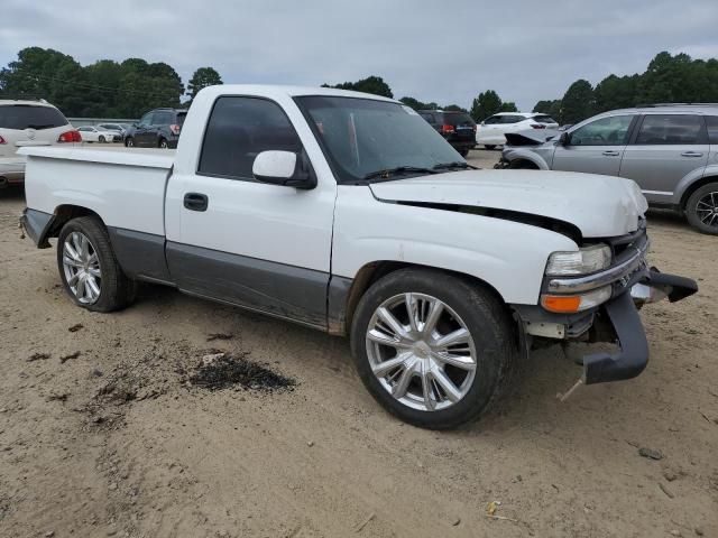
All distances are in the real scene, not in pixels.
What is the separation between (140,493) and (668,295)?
3.17 metres

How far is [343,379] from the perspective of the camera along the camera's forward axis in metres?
3.60

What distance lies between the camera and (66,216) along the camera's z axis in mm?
4840

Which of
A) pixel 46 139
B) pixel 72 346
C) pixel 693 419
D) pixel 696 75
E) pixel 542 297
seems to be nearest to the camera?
pixel 542 297

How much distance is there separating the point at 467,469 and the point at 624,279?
127cm

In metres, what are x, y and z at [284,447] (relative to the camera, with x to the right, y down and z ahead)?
(-0.39, 0.94, 2.88)

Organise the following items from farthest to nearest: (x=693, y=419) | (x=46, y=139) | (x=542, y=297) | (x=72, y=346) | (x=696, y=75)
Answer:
(x=696, y=75)
(x=46, y=139)
(x=72, y=346)
(x=693, y=419)
(x=542, y=297)

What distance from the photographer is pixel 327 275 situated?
3.24 meters

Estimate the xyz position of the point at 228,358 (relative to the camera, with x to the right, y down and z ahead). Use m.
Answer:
(-0.92, 0.63, 3.88)

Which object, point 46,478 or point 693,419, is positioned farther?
point 693,419

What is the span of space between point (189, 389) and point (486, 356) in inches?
73.9

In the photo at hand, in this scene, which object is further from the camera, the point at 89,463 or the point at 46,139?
the point at 46,139

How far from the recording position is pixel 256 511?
7.97ft

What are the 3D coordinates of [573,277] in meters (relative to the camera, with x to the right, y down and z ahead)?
(0.99, 0.04, 2.54)

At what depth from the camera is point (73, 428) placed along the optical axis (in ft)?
9.89

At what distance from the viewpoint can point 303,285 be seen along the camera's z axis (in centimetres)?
332

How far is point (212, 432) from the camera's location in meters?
3.00

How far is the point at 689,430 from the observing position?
10.0ft

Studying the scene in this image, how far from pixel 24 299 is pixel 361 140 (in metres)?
3.56

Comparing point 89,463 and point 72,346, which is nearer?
point 89,463

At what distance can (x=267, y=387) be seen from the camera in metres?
3.48

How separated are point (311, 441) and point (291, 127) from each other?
74.1 inches

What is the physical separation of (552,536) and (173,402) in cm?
219
